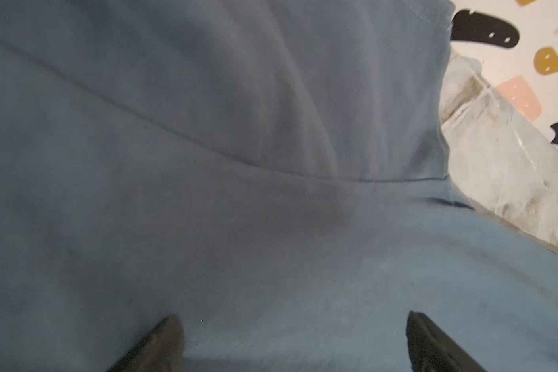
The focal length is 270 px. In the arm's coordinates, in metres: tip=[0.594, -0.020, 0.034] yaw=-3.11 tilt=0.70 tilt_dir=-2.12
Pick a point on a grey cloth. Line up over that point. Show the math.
Grey cloth: at (183, 147)
Spot straight below the gripper: (273, 316)
Error right in the image: about -0.037 m
Error up in the image: about 0.062 m
Image right, in the arm's axes = (cos(yaw), sin(yaw)) = (cos(-3.11), sin(-3.11)) = (-1.000, -0.032)
Image up, in the arm's axes = (-sin(yaw), cos(yaw)) = (0.032, -1.000)
Move = error right * image right + error up * image up = -0.037 * (-1.000, -0.032) + 0.062 * (0.032, -1.000) = (0.039, -0.061) m
Target = tip + move = (0.594, -0.020) + (0.039, -0.061) = (0.633, -0.081) m
Distance to move = sqrt(0.039^2 + (-0.061)^2) = 0.072 m
Lined up before the move (within 0.02 m)? 0.072 >= 0.02, so no
